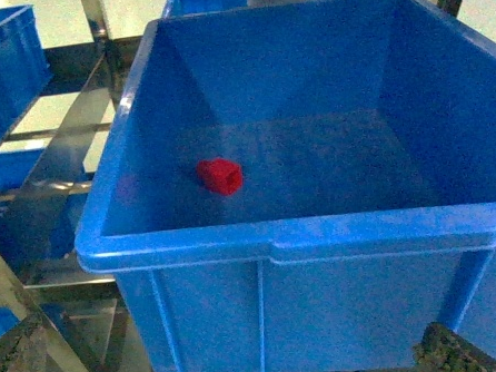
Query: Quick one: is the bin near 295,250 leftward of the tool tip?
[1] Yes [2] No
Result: [2] No
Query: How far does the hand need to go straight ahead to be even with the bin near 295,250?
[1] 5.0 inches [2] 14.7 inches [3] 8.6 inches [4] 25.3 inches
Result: [1] 5.0 inches
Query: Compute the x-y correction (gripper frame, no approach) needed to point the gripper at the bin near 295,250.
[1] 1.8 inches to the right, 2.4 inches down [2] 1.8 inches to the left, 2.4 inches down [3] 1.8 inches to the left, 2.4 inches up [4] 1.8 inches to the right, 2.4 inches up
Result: [1] 1.8 inches to the right, 2.4 inches down
